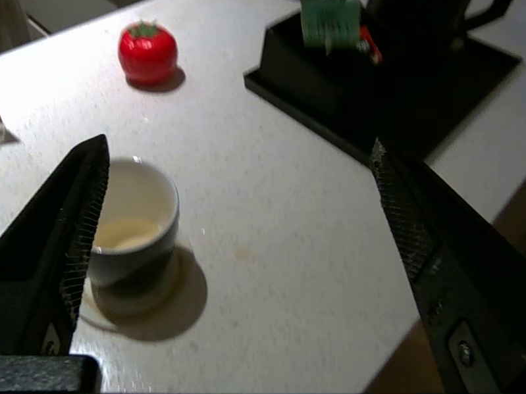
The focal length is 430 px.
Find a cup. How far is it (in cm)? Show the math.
Position in the image: (139, 213)
Opposite edges: (124, 289), (150, 164)
Apparent size = √((150 − 124)² + (289 − 164)²) = 128 px
True size ≈ 10.5 cm
Distance = focal length × true size / apparent size = 430 × 10.5 / 128 = 35.3 cm
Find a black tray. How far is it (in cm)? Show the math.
Position in the image: (399, 101)
Opposite edges: (261, 65), (469, 112)
Apparent size = √((469 − 261)² + (112 − 65)²) = 213 px
True size ≈ 27.6 cm
Distance = focal length × true size / apparent size = 430 × 27.6 / 213 = 55.7 cm
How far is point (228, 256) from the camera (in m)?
0.412
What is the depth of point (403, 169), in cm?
11.0
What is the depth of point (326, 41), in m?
0.508
